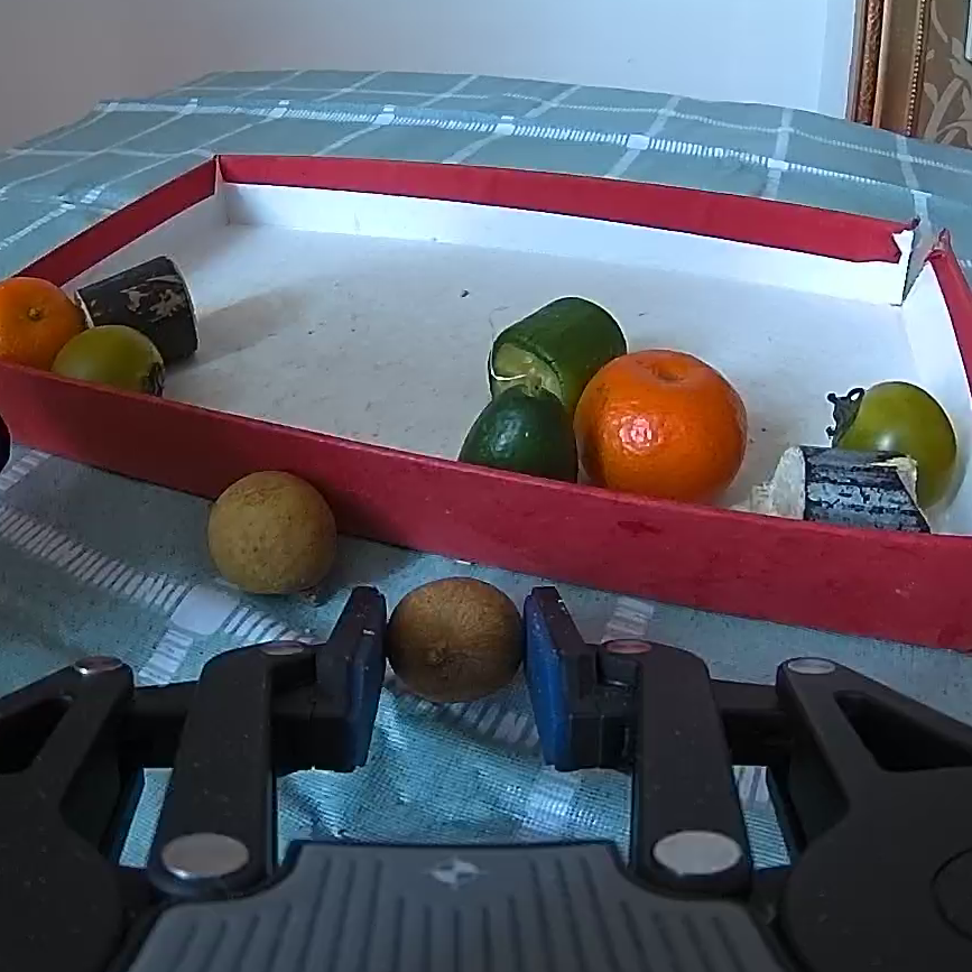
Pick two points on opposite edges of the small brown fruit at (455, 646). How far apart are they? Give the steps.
True size ≈ 2.0 cm
Edge pixels: (455, 577), (455, 703)
Size in the image = 703 − 577 = 126 px
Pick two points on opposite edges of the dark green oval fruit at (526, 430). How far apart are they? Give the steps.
True size ≈ 2.3 cm
Edge pixels: (474, 422), (574, 439)
Size in the image = √((574 − 474)² + (439 − 422)²) = 101 px
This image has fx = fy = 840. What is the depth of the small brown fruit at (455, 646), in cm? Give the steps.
Distance from the camera = focal length × true size / size in the image = 840 × 2.0 / 126 = 13.3 cm
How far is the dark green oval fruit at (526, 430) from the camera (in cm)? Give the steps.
Distance from the camera = focal length × true size / size in the image = 840 × 2.3 / 101 = 19.1 cm
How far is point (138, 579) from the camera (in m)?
0.192
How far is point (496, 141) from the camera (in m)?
0.503
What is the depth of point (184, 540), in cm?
20.2
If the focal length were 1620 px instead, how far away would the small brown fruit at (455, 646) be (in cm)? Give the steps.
Distance from the camera = focal length × true size / size in the image = 1620 × 2.0 / 126 = 25.7 cm
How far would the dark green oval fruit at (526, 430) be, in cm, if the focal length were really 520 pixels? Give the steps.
Distance from the camera = focal length × true size / size in the image = 520 × 2.3 / 101 = 11.8 cm
